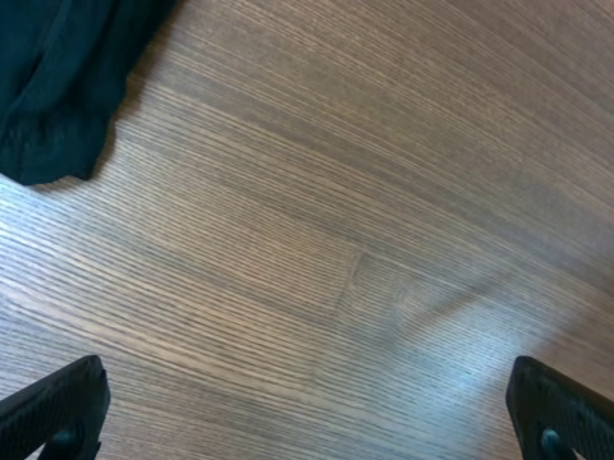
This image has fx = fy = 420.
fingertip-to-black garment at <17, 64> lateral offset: Left: 11.8 centimeters.
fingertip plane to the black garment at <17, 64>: 10.8 centimeters.
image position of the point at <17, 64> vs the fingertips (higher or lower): Higher.
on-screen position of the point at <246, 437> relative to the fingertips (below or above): Below.
